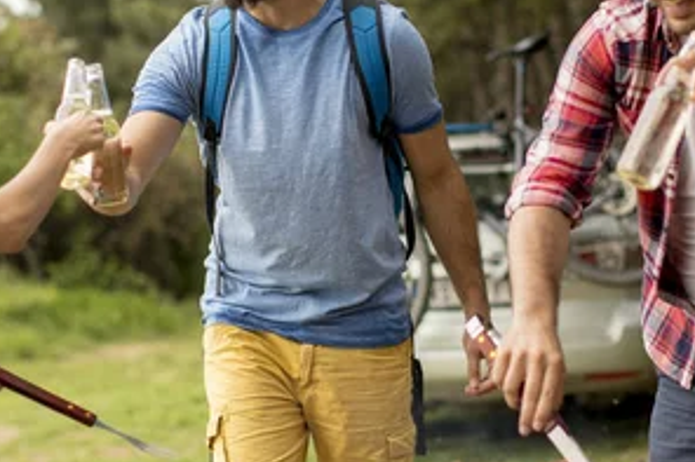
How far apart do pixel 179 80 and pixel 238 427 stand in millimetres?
906

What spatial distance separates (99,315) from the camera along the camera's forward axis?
1806 centimetres

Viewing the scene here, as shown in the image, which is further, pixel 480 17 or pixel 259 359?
pixel 480 17

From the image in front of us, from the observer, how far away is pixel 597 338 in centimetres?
945

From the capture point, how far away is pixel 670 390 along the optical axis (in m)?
4.11

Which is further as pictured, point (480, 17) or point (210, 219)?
point (480, 17)

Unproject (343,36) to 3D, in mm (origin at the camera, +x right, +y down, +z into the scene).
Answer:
(-9, -506, 4690)

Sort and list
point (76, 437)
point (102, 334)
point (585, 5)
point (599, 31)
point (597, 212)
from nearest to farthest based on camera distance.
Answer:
point (599, 31), point (597, 212), point (76, 437), point (102, 334), point (585, 5)

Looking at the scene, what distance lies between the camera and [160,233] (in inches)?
865

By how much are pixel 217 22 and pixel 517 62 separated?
6.02 meters

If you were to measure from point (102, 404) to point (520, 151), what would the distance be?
4.13m

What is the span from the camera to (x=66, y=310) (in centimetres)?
1788

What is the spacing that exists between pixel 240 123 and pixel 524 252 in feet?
3.28

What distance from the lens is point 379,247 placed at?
4665mm

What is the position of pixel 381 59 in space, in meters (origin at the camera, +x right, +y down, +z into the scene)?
(0.09, -0.44, 4.65)

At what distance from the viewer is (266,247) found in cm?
461

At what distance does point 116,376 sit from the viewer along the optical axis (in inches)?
570

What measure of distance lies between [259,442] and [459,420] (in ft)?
21.0

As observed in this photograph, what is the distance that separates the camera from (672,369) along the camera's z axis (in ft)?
13.4

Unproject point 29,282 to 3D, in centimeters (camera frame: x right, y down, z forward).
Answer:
(-347, 56, 1979)

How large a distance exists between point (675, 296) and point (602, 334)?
17.8ft

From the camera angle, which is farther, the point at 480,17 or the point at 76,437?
the point at 480,17

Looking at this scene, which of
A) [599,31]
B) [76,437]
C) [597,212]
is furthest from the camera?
[76,437]
